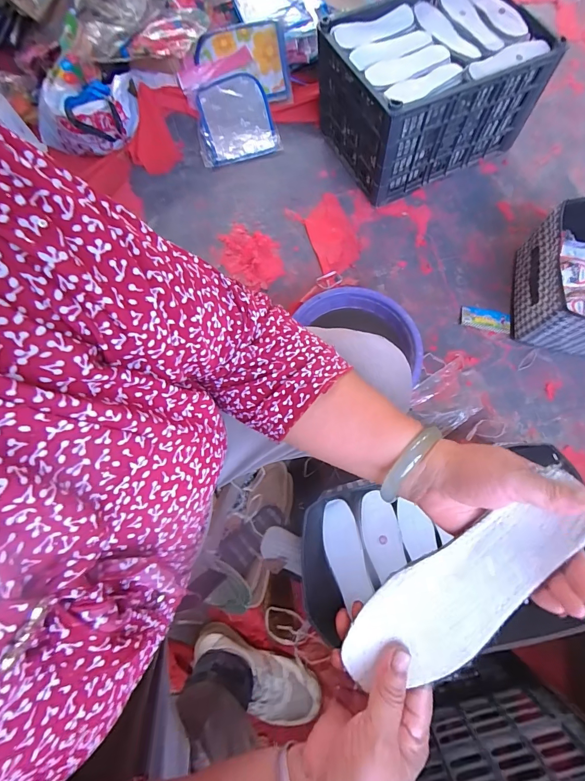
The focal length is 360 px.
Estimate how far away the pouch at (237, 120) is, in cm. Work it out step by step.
Edges: (223, 76), (246, 160)
Real span ~ 26.7 cm
Apparent span = sqrt((246 - 223)**2 + (160 - 76)**2) = 87 px
Depth = focal length * real span / apparent span = 360 * 26.7 / 87 = 110.5 cm
